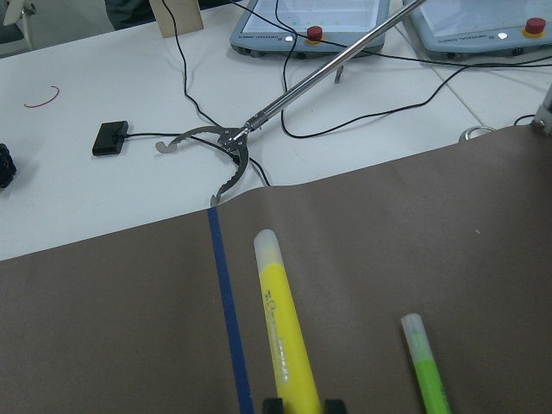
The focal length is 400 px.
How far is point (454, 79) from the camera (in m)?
0.676
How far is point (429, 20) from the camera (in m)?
0.745
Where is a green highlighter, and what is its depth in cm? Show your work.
Pixel: (434, 396)
Endpoints: (414, 368), (434, 362)
Apparent size = sqrt((434 - 414)^2 + (368 - 362)^2) = 21 px
Real size: about 1.5 cm
Depth = focal length * real size / apparent size = 400 * 1.5 / 21 = 28.6 cm
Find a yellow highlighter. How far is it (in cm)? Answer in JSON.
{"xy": [296, 388], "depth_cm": 16.3}
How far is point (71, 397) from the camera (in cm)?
32.0
